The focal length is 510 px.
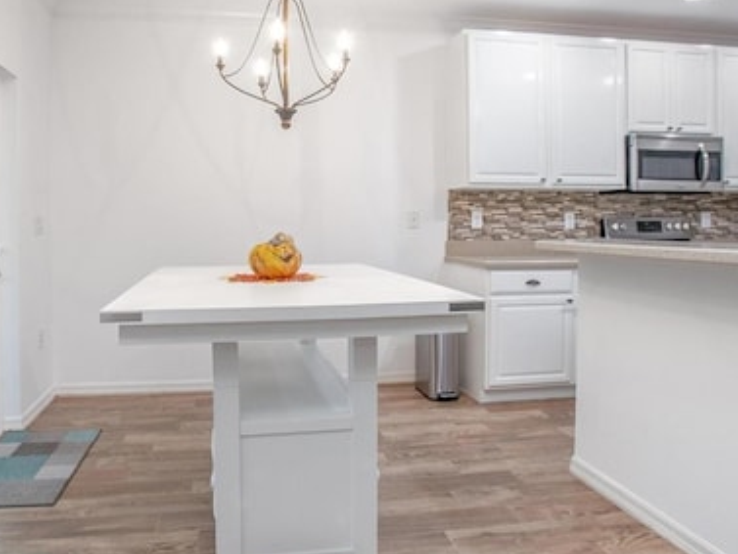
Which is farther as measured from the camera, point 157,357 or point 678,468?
point 157,357

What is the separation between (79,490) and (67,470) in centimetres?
20

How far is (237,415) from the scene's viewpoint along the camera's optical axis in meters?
1.50

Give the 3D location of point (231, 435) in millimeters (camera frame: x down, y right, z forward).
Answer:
(458, -411, 1487)

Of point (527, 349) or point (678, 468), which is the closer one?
point (678, 468)

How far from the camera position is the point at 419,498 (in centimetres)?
218

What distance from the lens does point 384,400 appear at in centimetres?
337

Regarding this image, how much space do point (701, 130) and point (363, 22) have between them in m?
2.50

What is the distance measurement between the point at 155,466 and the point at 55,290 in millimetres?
1541

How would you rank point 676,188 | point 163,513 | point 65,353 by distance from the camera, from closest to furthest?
point 163,513, point 65,353, point 676,188

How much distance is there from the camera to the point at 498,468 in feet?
8.17

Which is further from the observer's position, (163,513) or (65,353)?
(65,353)

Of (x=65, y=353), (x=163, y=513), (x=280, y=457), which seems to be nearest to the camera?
(x=280, y=457)

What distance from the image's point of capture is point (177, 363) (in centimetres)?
331

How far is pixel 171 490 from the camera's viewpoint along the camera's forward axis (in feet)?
6.97

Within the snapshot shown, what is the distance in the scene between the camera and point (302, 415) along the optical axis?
1563 millimetres

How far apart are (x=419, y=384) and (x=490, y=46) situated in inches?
90.1

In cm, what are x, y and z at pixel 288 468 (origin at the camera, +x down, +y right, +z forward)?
(57, -26, 157)

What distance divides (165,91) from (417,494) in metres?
2.76

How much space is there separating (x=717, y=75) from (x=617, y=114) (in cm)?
85

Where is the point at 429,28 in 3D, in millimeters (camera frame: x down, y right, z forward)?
(-1763, 406, 3534)

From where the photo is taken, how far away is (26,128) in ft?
8.65

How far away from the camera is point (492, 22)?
3627mm
